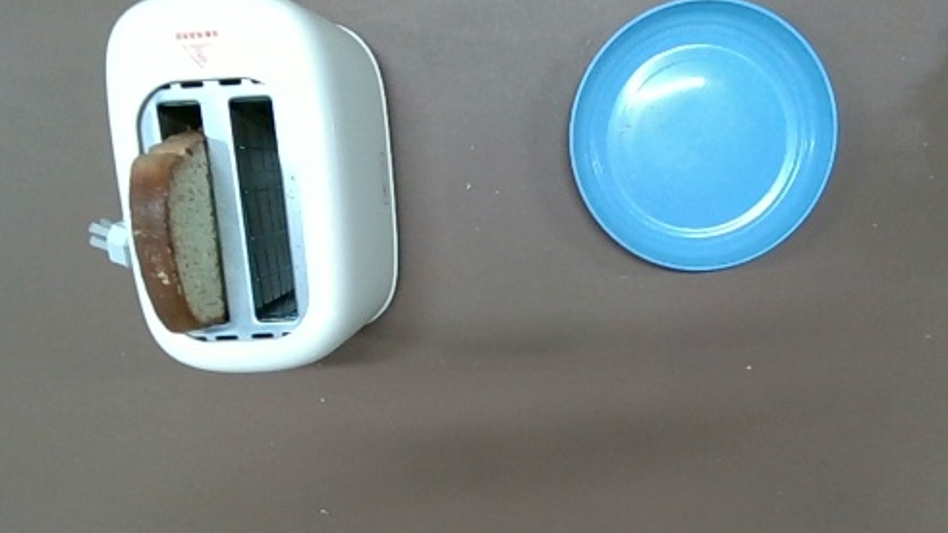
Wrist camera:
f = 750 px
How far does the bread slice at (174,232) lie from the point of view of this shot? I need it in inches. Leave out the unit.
15.2
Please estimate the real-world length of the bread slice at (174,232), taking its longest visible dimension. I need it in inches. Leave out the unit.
4.0
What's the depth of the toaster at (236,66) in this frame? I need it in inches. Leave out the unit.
16.2
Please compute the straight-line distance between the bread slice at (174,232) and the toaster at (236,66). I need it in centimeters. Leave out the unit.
10.1
